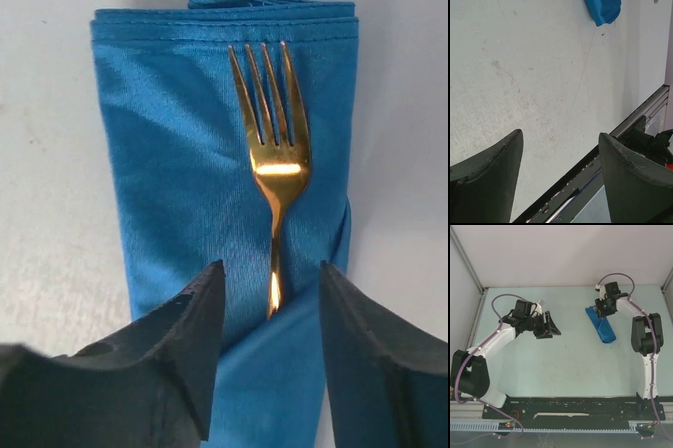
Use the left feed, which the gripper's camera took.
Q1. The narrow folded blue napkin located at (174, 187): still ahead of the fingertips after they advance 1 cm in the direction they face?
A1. yep

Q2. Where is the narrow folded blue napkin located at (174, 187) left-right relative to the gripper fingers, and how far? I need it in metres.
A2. 0.037 to the left

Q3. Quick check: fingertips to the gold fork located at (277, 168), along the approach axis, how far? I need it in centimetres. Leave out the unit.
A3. 2.9

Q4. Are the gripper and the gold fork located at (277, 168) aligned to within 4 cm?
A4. yep

